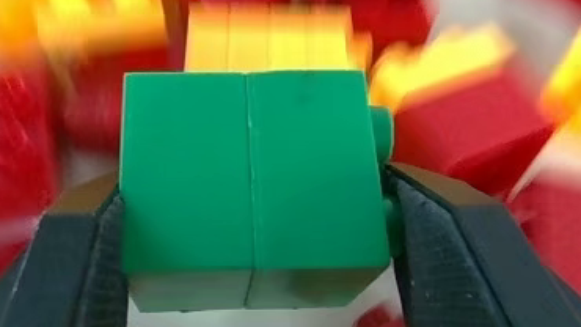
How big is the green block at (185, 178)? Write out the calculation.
True size ≈ 3.8 cm
Edges: (181, 73), (191, 309)
Apparent size = √((191 − 181)² + (309 − 73)²) = 236 px
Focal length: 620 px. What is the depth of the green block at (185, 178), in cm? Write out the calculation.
Distance from the camera = focal length × true size / apparent size = 620 × 3.8 / 236 = 10.0 cm
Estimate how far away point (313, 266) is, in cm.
8.5
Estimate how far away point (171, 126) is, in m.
0.093
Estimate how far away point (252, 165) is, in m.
0.091
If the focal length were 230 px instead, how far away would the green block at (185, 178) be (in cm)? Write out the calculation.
Distance from the camera = focal length × true size / apparent size = 230 × 3.8 / 236 = 3.7 cm
